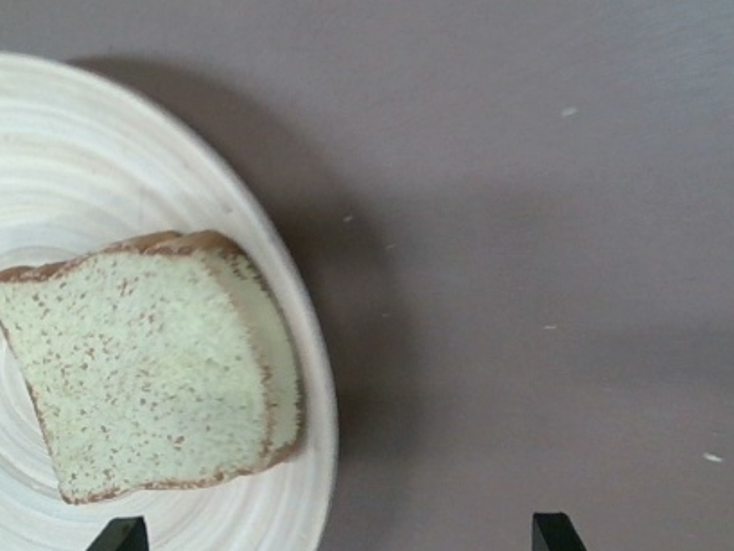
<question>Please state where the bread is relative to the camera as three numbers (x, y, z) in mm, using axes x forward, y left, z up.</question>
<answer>(291, 98, -29)</answer>
